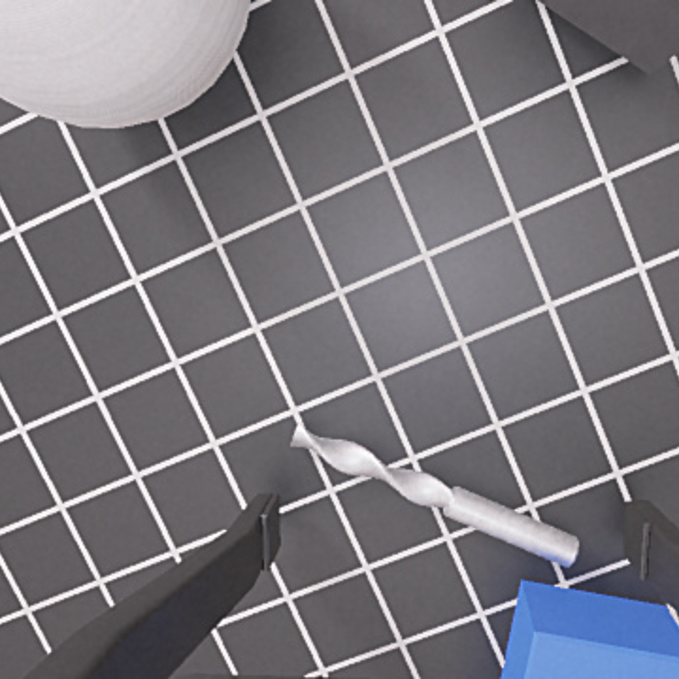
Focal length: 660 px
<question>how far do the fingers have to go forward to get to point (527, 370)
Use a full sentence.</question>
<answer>Along the tool axis, point (527, 370) sits beyond the tool tip by 6 millimeters.</answer>
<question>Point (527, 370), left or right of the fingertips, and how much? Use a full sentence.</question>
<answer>Compared with the fingertips, point (527, 370) sits off to the side by 20 millimeters to the right.</answer>
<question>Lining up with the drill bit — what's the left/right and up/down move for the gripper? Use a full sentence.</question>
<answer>To point right at the drill bit, I need to shift 1 millimeter to the left and 7 millimeters up.</answer>
